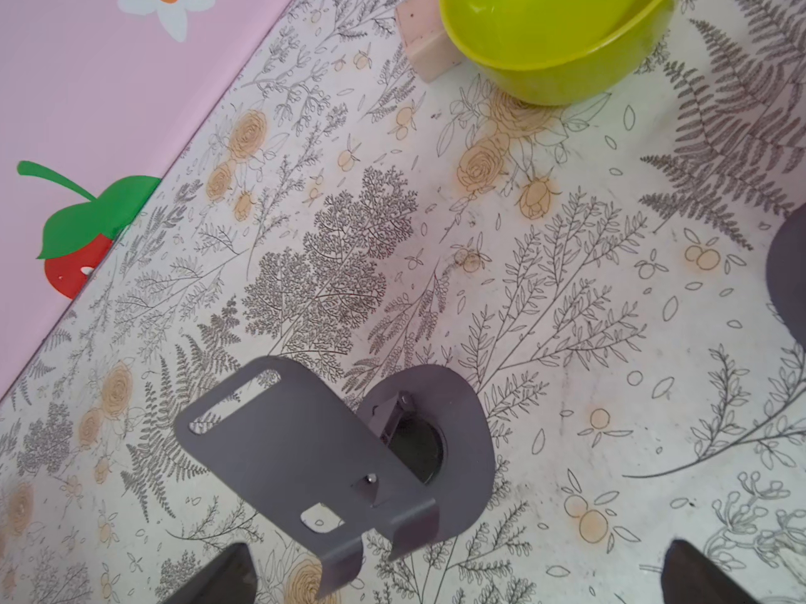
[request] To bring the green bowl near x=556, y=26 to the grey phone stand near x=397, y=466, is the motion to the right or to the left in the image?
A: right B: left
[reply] B
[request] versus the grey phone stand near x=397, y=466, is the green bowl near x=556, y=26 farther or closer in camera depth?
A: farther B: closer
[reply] A
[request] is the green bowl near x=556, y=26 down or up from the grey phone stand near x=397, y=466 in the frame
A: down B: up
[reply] B
